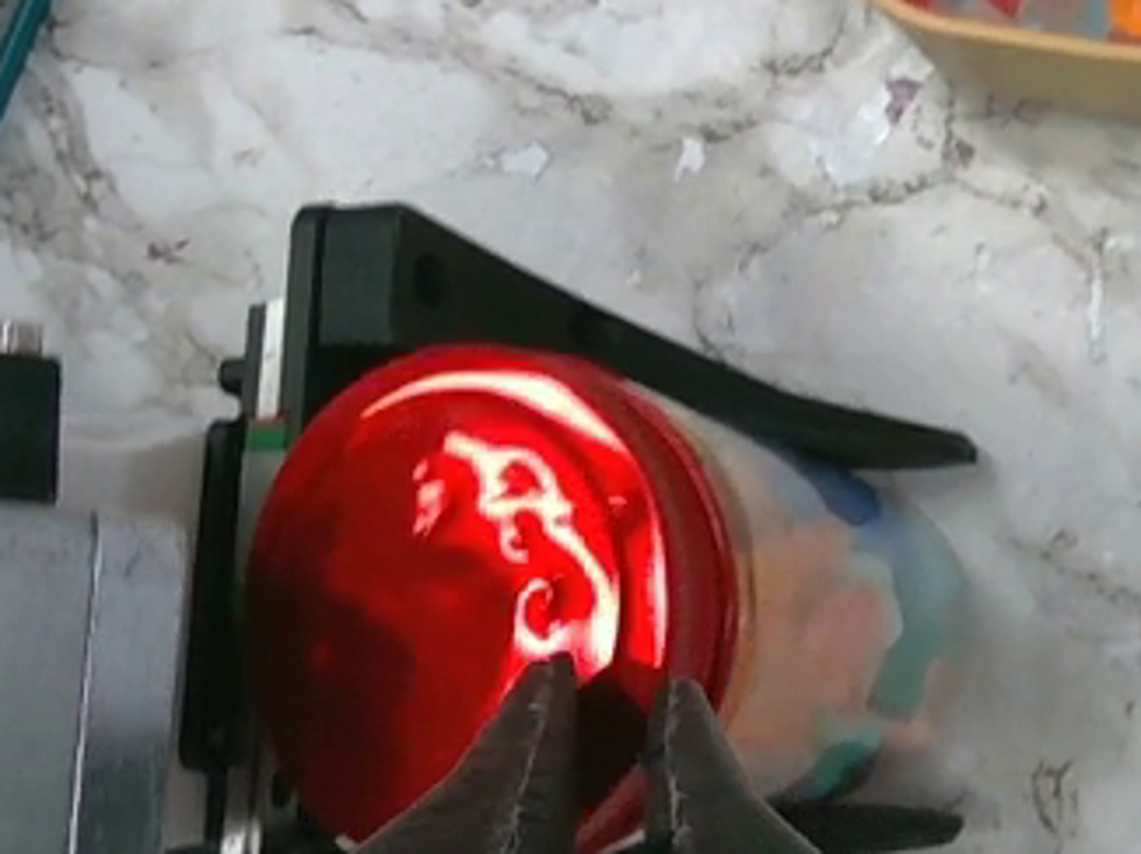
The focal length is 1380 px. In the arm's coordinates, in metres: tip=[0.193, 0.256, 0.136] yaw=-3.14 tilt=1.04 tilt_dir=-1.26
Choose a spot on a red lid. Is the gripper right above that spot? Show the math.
Red lid: at (484, 512)
Spot straight below the gripper: (956, 685)
Gap right in the picture: about -0.019 m
Gap up in the picture: about 0.023 m
Picture right, in the arm's axes = (cos(yaw), sin(yaw)) = (cos(-3.14), sin(-3.14)) = (-1.000, -0.002)
Picture up, in the arm's axes = (-sin(yaw), cos(yaw)) = (0.002, -1.000)
Move = gap right * picture right + gap up * picture up = -0.019 * (-1.000, -0.002) + 0.023 * (0.002, -1.000) = (0.019, -0.023) m
New position = tip + move = (0.193, 0.256) + (0.019, -0.023) = (0.212, 0.233) m
Distance to move = sqrt(0.019^2 + (-0.023)^2) = 0.030 m
Lined up (within 0.02 m)? 0.030 >= 0.02, so no
